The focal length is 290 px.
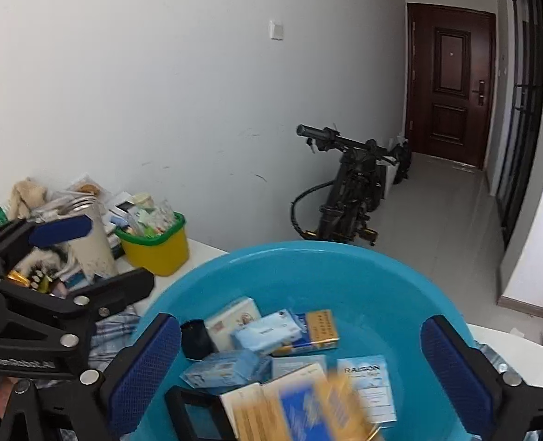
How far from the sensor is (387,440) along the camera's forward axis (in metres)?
0.21

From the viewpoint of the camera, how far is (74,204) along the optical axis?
0.43 metres

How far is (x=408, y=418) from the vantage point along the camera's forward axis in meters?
0.21

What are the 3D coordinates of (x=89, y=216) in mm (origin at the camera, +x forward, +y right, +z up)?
(415, -312, 11)

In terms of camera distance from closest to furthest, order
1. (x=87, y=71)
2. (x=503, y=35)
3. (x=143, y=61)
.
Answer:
1. (x=87, y=71)
2. (x=143, y=61)
3. (x=503, y=35)

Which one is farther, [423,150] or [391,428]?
[423,150]

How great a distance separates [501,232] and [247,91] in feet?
7.37

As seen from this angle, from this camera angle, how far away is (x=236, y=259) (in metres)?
0.38

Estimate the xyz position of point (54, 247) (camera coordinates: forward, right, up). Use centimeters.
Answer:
(47.3, -46.0, -4.8)

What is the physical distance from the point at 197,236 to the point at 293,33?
106.2cm

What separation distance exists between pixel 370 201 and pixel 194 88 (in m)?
1.59

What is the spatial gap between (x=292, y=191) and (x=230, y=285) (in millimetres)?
1230

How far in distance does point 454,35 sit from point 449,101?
37.59 inches

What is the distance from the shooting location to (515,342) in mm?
282

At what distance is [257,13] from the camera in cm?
96.5

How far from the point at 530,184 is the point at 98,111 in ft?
6.20

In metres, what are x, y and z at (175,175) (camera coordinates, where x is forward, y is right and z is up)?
(0.916, -0.324, 0.153)

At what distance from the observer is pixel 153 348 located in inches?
3.46

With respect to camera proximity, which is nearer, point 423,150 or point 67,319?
point 67,319

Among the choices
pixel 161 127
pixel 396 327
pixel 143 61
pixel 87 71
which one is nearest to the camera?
pixel 396 327

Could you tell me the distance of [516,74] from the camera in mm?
1704

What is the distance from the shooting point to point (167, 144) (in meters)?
0.86

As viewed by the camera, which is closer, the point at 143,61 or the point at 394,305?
the point at 394,305
